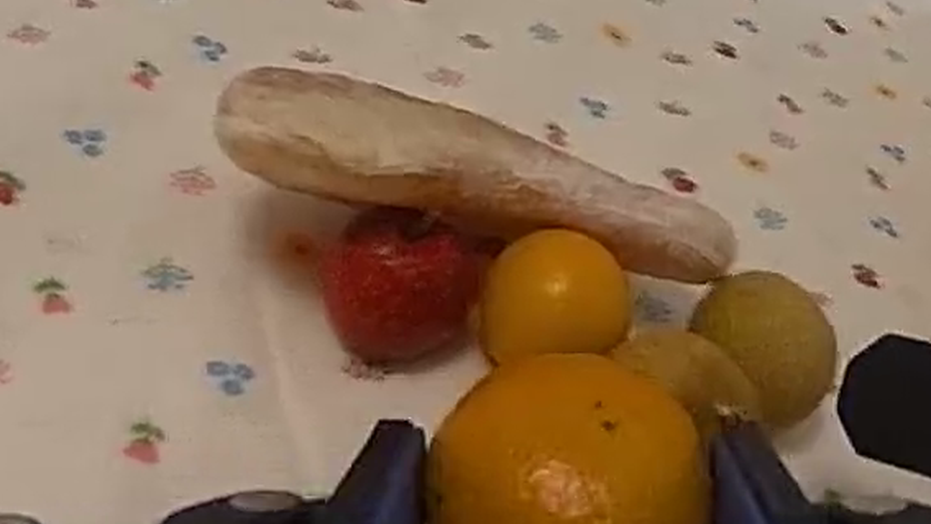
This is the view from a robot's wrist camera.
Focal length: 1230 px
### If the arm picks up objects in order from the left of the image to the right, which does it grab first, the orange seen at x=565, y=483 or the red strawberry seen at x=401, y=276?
the red strawberry

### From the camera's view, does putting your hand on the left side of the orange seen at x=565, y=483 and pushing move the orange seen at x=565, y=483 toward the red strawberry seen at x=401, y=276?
no

